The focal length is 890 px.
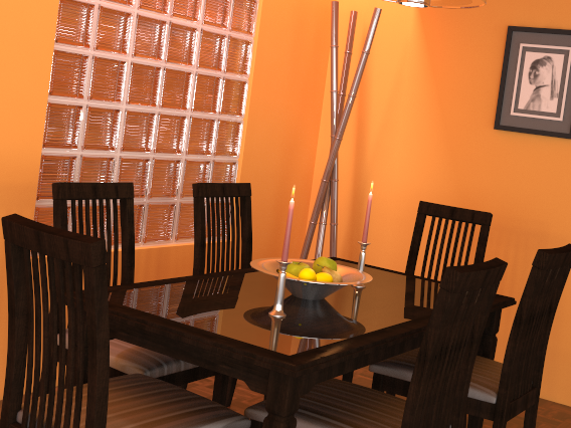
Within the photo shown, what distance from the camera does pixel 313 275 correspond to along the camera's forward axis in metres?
2.34

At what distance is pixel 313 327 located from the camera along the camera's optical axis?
2125 millimetres

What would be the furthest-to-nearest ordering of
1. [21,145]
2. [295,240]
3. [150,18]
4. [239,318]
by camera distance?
1. [295,240]
2. [150,18]
3. [21,145]
4. [239,318]

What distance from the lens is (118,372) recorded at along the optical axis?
2.31 m

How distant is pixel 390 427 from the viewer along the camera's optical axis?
198cm

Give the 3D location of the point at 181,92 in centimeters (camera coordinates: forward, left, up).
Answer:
(353, 41, 48)

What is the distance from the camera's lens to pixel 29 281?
1.80 m

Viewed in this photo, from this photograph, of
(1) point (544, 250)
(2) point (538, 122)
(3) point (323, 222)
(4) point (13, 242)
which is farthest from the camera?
(3) point (323, 222)

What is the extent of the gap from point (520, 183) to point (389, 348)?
1.81 meters

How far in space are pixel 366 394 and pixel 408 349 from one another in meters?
0.20

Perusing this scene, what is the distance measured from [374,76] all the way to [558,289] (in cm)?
192

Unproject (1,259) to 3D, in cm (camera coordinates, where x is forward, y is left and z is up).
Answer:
(296, 91, -14)

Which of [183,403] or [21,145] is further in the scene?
[21,145]

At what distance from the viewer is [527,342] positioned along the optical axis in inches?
95.4

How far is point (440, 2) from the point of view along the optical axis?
8.94ft

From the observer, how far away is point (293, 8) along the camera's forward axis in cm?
401

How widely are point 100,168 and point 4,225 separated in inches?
58.3

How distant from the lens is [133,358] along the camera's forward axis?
7.53 feet

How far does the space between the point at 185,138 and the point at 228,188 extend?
604 mm

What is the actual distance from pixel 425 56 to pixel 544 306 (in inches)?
73.2

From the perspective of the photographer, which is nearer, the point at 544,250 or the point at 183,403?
the point at 183,403

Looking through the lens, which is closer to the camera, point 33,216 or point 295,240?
point 33,216

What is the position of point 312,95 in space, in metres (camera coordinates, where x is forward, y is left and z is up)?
(4.27, -0.13, 0.57)
